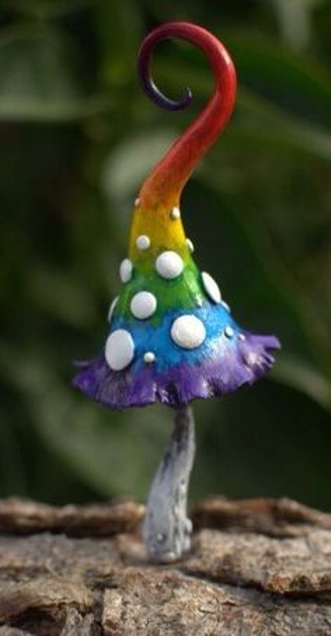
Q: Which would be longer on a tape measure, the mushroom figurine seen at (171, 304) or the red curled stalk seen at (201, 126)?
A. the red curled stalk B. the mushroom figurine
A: B
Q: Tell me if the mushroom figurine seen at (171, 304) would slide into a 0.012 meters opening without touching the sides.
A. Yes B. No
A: B
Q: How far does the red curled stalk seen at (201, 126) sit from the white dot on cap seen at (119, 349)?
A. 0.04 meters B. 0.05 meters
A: A
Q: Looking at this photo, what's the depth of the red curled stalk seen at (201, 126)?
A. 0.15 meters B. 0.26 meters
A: B
